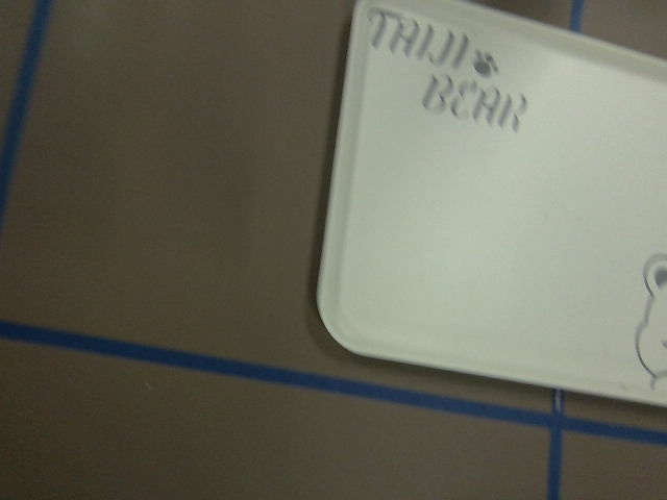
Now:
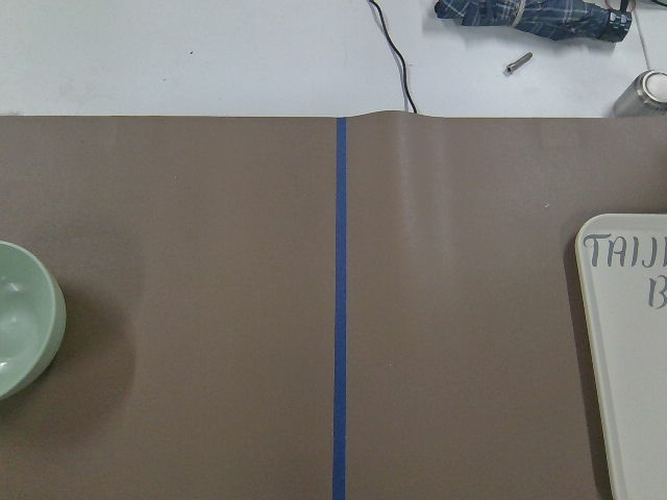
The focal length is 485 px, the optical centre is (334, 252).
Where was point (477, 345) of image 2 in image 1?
[206, 105]
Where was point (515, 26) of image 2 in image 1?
out of view
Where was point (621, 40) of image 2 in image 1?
out of view
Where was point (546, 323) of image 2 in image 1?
[297, 98]
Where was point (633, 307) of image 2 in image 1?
[402, 101]
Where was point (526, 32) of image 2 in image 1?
out of view
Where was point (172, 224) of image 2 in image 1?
out of view
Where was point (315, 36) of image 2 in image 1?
out of view
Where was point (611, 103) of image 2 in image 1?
out of view
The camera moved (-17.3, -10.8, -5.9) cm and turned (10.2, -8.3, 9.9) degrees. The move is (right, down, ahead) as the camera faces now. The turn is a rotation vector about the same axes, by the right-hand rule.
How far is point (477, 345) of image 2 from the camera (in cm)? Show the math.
Match in image 1: (206, 105)
Lens distortion: small
Without the rotation = (206, 105) rotated by (-10.2, 8.3, -9.9) degrees = (267, 214)
Parallax in x = 267 - 477 = -210 px
Pixels from centre = 267 - 334 = -67 px
Depth = (focal length * move right - pixels from centre * move ahead) / parallax = (485 * (-17.3) - (-67) * (-5.9)) / (-210) = (-8390.5 - 395.3) / (-210) = -8785.8 / (-210) = 41.8 cm
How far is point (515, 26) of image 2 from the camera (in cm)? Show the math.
Match in image 1: out of view, so can't triangulate
Depth: about 65.0 cm
